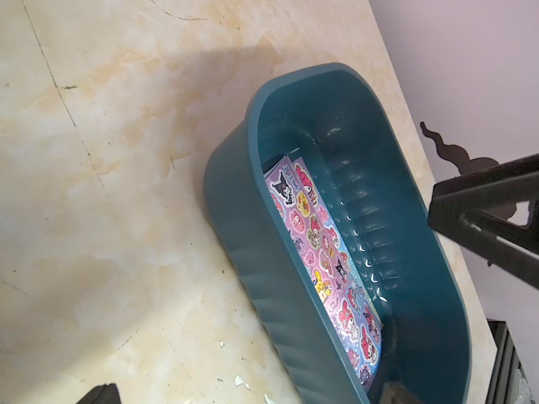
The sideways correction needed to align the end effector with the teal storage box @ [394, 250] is 5.6in to the right.
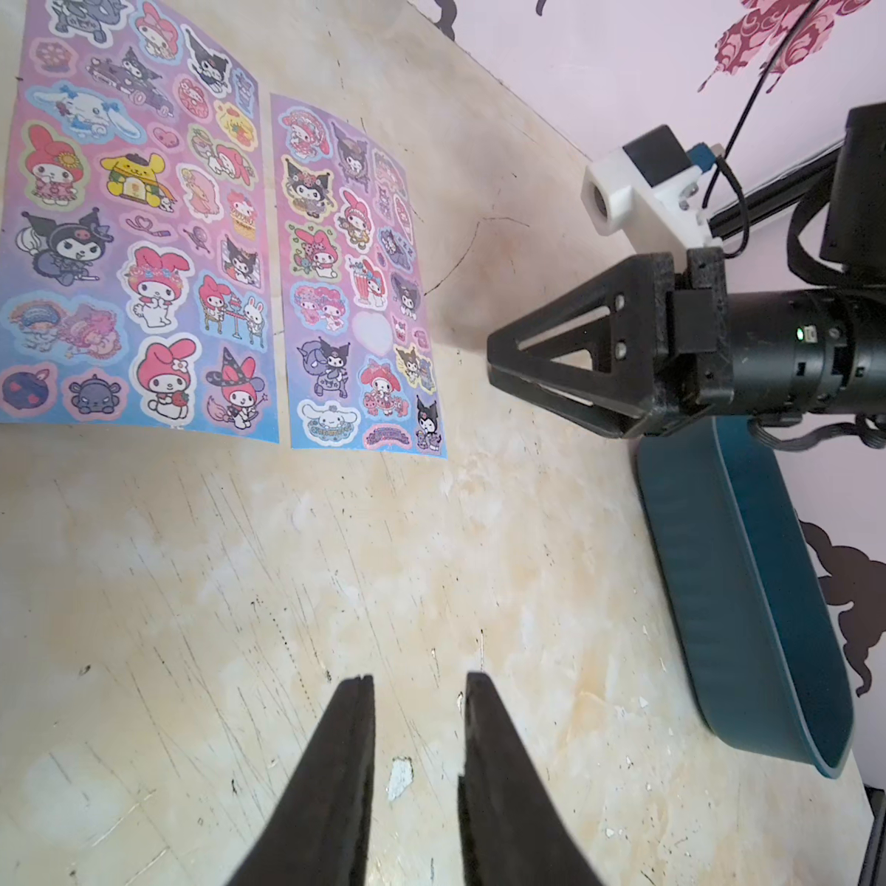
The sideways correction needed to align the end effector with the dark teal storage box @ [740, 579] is 8.6in to the right.
